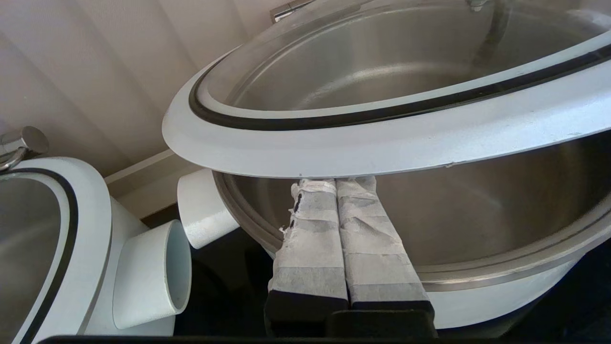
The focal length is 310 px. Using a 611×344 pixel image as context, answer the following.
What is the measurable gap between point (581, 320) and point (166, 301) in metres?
0.306

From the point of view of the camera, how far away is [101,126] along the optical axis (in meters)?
0.391

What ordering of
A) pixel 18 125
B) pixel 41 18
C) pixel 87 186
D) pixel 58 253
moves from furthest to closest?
pixel 18 125 → pixel 41 18 → pixel 87 186 → pixel 58 253

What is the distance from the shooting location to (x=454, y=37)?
0.325m

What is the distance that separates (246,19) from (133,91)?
0.162 m

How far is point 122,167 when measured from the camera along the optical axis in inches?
17.18

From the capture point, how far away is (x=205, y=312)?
0.305 metres

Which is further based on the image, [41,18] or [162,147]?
[162,147]

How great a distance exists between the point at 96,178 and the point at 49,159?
8.1 centimetres

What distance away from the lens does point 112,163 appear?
0.427 meters

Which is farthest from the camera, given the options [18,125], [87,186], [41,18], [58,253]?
[18,125]

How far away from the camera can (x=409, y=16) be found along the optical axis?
337 millimetres

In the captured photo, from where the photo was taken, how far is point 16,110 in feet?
1.135

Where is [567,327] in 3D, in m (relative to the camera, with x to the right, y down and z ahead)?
(0.198, 0.115, 0.233)

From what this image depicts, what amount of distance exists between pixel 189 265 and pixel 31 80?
11.05 inches

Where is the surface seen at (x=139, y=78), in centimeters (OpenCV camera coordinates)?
(-20.0, -11.7, 37.0)

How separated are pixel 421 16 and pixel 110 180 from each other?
439 mm

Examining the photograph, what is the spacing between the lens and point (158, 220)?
1.237ft

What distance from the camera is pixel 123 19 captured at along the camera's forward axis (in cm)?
32.5

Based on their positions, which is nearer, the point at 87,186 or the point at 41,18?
the point at 87,186

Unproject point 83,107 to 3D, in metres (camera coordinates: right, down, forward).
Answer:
(-0.266, -0.082, 0.369)

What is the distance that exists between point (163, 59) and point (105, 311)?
0.282 metres

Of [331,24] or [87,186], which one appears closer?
[87,186]
